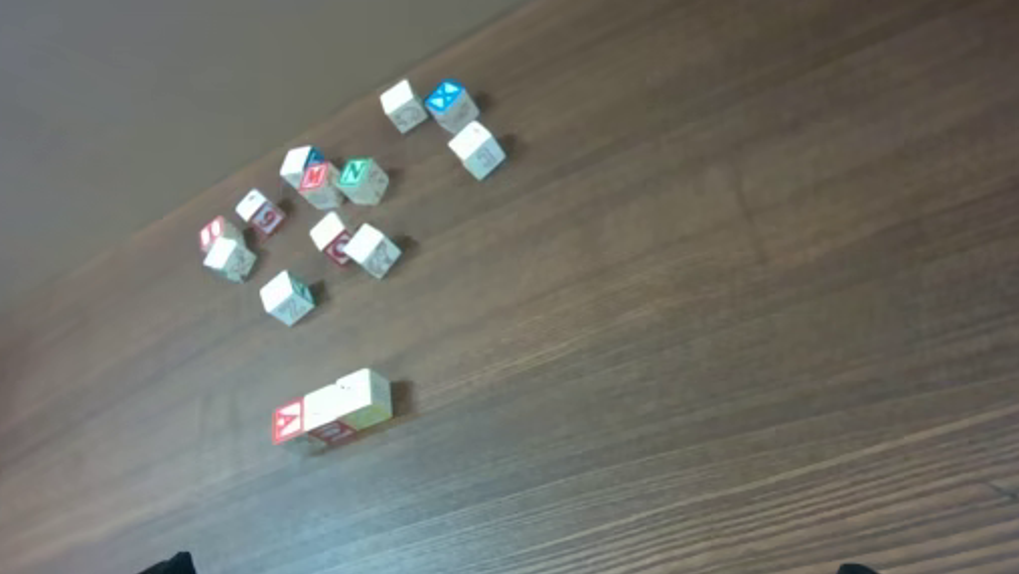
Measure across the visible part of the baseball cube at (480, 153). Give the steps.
Real size ≈ 3.9 cm
Endpoints: (461, 133), (495, 168)
Apparent size = √((495 − 461)² + (168 − 133)²) = 49 px
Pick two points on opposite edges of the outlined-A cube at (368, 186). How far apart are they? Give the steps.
Real size ≈ 4.5 cm
Endpoints: (345, 163), (381, 199)
Apparent size = √((381 − 345)² + (199 − 163)²) = 51 px
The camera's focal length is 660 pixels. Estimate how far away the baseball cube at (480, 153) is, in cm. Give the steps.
Depth = focal length × real size ÷ apparent size = 660 × 3.9 ÷ 49 = 52.5 cm
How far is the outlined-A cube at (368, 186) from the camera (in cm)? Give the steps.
Depth = focal length × real size ÷ apparent size = 660 × 4.5 ÷ 51 = 58.2 cm
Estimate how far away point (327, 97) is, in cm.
68.6
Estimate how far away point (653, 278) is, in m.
0.440
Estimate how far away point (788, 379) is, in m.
0.373
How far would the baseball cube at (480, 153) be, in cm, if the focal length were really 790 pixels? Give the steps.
Depth = focal length × real size ÷ apparent size = 790 × 3.9 ÷ 49 = 62.9 cm
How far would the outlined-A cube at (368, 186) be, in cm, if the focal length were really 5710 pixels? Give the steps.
Depth = focal length × real size ÷ apparent size = 5710 × 4.5 ÷ 51 = 503.8 cm
